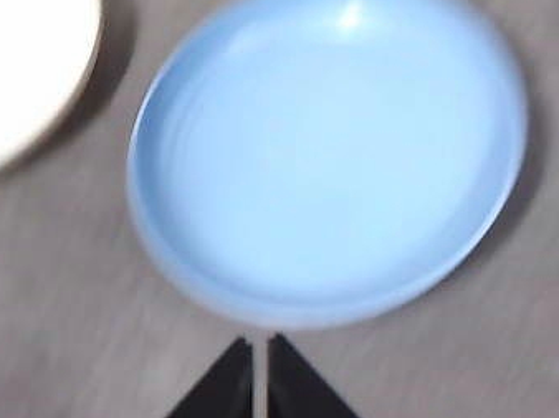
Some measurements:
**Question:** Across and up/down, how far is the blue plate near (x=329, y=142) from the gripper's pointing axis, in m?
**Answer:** right: 0.038 m, down: 0.050 m

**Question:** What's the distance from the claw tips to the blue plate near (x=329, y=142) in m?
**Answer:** 0.276 m

